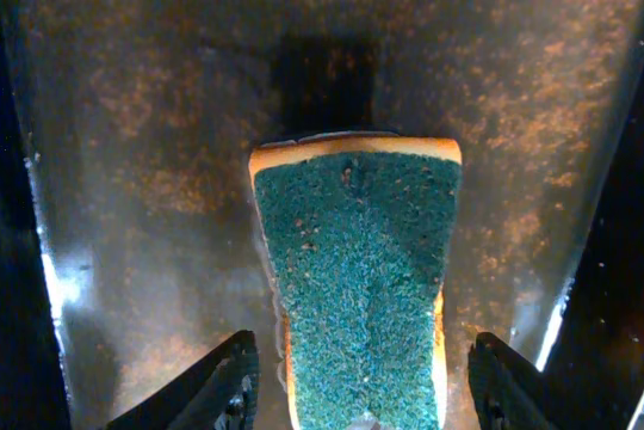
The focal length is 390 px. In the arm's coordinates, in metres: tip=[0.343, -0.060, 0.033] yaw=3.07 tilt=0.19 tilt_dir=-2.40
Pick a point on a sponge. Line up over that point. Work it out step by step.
Sponge: at (354, 192)
Spot straight below the gripper: (357, 333)
Error right in the image ≈ -0.001 m
Error up in the image ≈ 0.038 m
Image right, in the arm's axes = (cos(yaw), sin(yaw)) = (cos(3.07), sin(3.07)) = (-0.997, 0.072)
Image up, in the arm's axes = (-sin(yaw), cos(yaw)) = (-0.072, -0.997)
Move = error right * image right + error up * image up = -0.001 * (-0.997, 0.072) + 0.038 * (-0.072, -0.997) = (-0.002, -0.038) m
Target = tip + move = (0.343, -0.060) + (-0.002, -0.038) = (0.341, -0.098) m
Distance to move = sqrt((-0.002)^2 + (-0.038)^2) = 0.038 m
Lined up before the move (within 0.02 m)? 0.038 >= 0.02, so no
